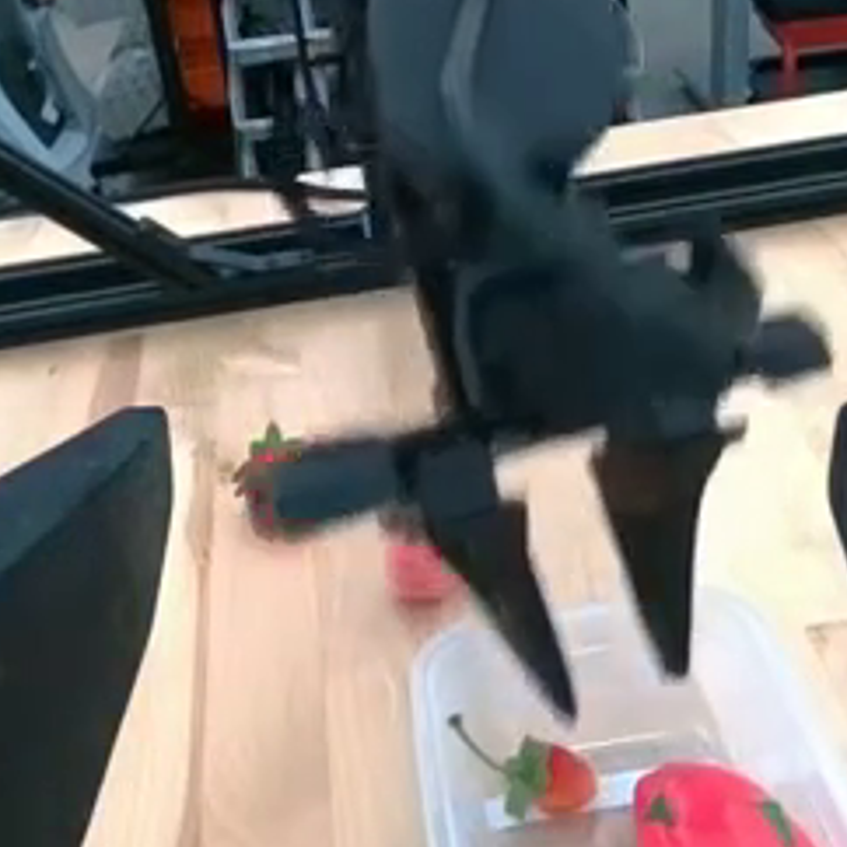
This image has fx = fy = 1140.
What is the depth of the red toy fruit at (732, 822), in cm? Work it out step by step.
Actual size ≈ 4.2 cm
Endpoints: (638, 822), (789, 822)
Apparent size = 789 - 638 = 151 px
Distance = focal length · actual size / apparent size = 1140 · 4.2 / 151 = 31.7 cm
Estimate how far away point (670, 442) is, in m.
0.32
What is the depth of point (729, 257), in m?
0.29
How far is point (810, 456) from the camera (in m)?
0.52
